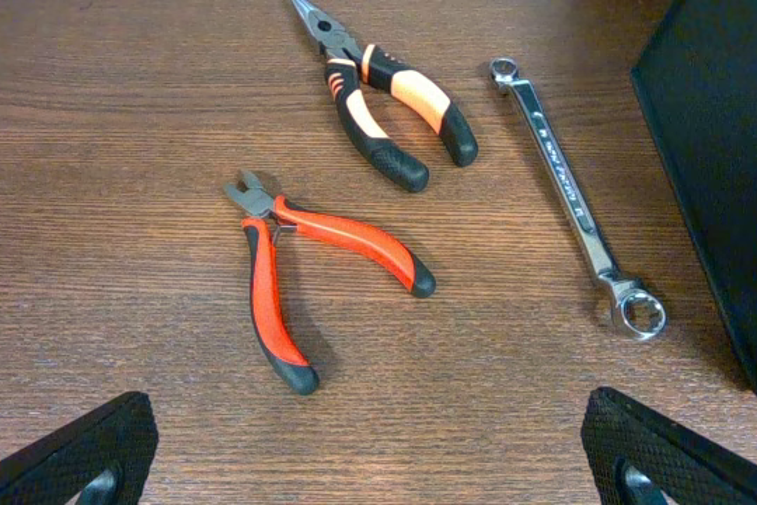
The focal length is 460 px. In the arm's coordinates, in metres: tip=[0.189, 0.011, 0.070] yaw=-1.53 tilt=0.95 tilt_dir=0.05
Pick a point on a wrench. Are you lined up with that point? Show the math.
Wrench: at (638, 309)
Going straight down, the gripper lands at: (373, 450)
Error right in the picture: about 0.113 m
Error up in the picture: about 0.055 m
Picture right, in the arm's axes = (cos(yaw), sin(yaw)) = (cos(-1.53), sin(-1.53)) = (0.041, -0.999)
Picture up, in the arm's axes = (-sin(yaw), cos(yaw)) = (0.999, 0.041)
Move = error right * picture right + error up * picture up = 0.113 * (0.041, -0.999) + 0.055 * (0.999, 0.041) = (0.060, -0.111) m
New position = tip + move = (0.189, 0.011) + (0.060, -0.111) = (0.249, -0.100) m
Distance to move = sqrt(0.060^2 + (-0.111)^2) = 0.126 m
Lined up (within 0.02 m)? 0.126 >= 0.02, so no
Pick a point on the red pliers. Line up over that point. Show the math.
Red pliers: at (341, 232)
Going straight down, the gripper lands at: (373, 450)
Error right in the picture: about -0.014 m
Error up in the picture: about 0.088 m
Picture right, in the arm's axes = (cos(yaw), sin(yaw)) = (cos(-1.53), sin(-1.53)) = (0.041, -0.999)
Picture up, in the arm's axes = (-sin(yaw), cos(yaw)) = (0.999, 0.041)
Move = error right * picture right + error up * picture up = -0.014 * (0.041, -0.999) + 0.088 * (0.999, 0.041) = (0.087, 0.018) m
New position = tip + move = (0.189, 0.011) + (0.087, 0.018) = (0.276, 0.029) m
Distance to move = sqrt(0.087^2 + 0.018^2) = 0.089 m
Already lined up (within 0.02 m)? 0.089 >= 0.02, so no
